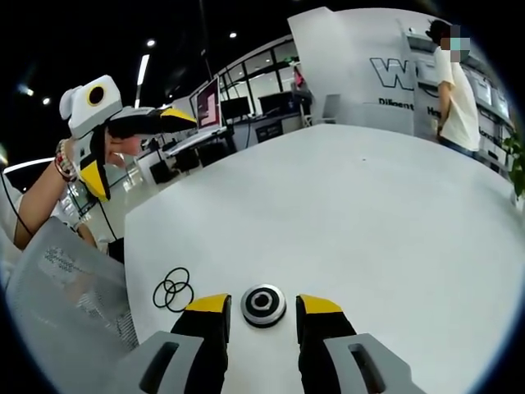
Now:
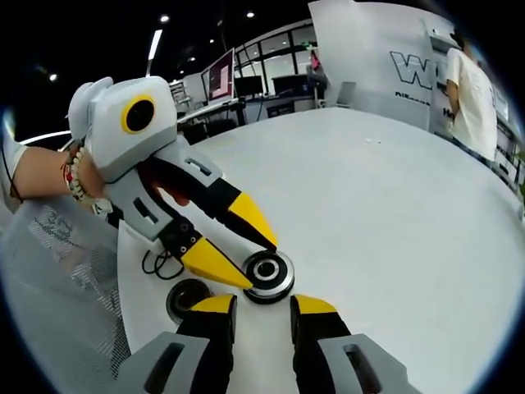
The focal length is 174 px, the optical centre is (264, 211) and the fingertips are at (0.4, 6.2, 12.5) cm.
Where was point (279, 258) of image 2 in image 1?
[272, 291]
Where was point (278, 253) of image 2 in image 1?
[272, 286]
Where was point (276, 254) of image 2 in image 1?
[270, 288]
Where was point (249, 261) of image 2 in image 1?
[247, 294]
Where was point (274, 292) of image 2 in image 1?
[269, 318]
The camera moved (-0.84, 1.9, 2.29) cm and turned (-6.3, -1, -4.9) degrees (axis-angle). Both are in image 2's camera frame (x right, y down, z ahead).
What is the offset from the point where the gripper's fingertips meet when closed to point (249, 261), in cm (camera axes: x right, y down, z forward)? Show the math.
Match in image 1: (247, 294)
Lens distortion: small
With the camera's turn undone = (247, 294) rotated by (6.3, 1, 4.9) degrees = (245, 270)
Disparity in y = 270 - 261 = 9 px, too small to triangulate
Depth by eye ≈ 13.4 cm
Right of the camera ≈ -1.2 cm
Down from the camera ≈ 4.0 cm
Offset = (right, down, depth) - fingertips = (-1.2, 4.0, 13.4) - (0.4, 6.2, 12.5) = (-1.6, -2.2, 0.9) cm
If I closed now, would that point be between the fingertips? no
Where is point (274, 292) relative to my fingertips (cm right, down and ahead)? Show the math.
Match in image 1: (269, 318)
Lens distortion: too large to triangulate
Depth by eye ≈ 11.4 cm
Right of the camera ≈ 0.7 cm
Down from the camera ≈ 5.7 cm
Offset = (right, down, depth) - fingertips = (0.7, 5.7, 11.4) - (0.4, 6.2, 12.5) = (0.3, -0.5, -1.1) cm
If I closed now, would that point be between the fingertips? yes
